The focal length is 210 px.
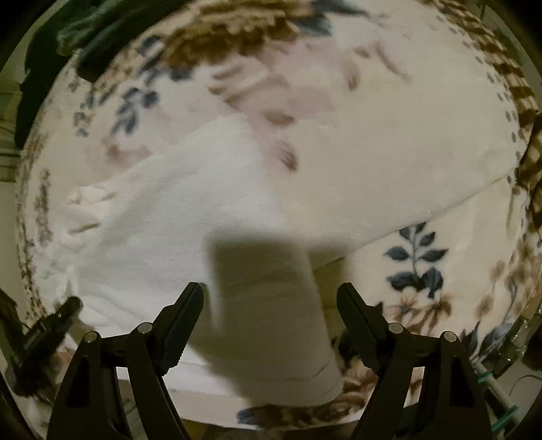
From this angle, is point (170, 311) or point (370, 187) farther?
point (370, 187)

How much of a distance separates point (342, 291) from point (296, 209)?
55mm

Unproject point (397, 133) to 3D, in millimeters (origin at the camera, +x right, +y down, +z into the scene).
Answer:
(84, -62, 105)

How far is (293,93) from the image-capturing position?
0.117m

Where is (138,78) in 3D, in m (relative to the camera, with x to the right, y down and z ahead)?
(-0.142, -0.163, 0.144)

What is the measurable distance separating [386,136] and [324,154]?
45mm

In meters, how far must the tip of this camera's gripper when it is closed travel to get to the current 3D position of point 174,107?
0.156

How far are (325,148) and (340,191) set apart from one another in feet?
0.093

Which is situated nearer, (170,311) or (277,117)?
(170,311)

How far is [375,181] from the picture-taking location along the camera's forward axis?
11.3cm

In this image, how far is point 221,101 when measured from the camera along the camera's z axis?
127 mm

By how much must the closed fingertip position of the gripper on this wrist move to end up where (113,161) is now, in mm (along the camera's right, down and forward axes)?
(-154, -102, 23)

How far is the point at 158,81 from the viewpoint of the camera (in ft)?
0.453

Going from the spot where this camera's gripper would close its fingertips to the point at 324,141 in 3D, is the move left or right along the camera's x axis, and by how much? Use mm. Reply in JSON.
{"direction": "right", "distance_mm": 33}

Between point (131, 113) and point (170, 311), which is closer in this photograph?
point (170, 311)

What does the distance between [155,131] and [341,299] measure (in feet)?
0.599

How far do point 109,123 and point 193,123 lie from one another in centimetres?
12.7

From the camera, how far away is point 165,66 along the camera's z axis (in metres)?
0.136

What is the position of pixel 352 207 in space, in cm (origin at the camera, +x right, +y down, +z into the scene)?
(5.1, -1.2, 11.8)

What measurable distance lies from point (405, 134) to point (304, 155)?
0.073 m

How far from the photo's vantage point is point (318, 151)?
4.64 inches

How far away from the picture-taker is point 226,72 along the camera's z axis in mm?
124

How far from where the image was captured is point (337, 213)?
120 millimetres

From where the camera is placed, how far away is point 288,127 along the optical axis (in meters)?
0.120
